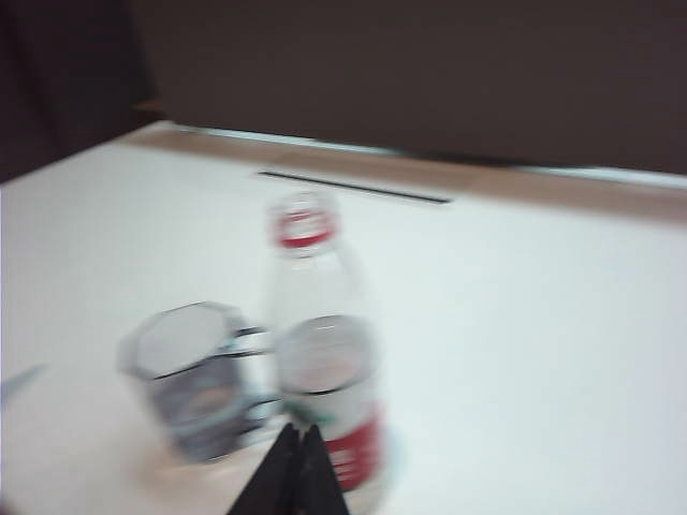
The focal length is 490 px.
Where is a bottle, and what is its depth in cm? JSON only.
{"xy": [327, 358], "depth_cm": 25.4}
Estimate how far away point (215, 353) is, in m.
0.343
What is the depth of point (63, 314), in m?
0.579
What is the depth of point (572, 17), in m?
0.618
